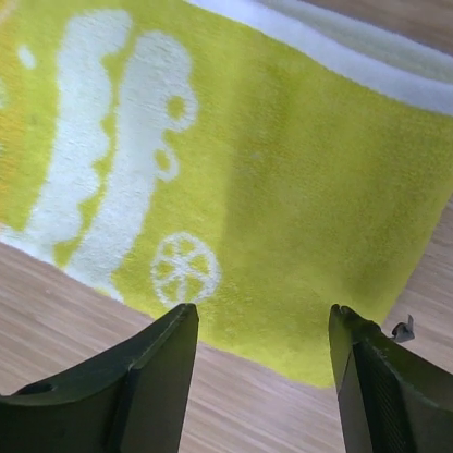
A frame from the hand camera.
Give the along-axis distance from the fingertip plane to the towel at 254,160. Measure in cm. Answer in a sentence.
Answer:
Ignoring sideways offset, the towel at 254,160 is ahead of the fingertips along the gripper's axis by 3.7 cm.
Verify: TCP axis passes within 2 cm of the towel at 254,160. (Y/N)
Answer:
N.
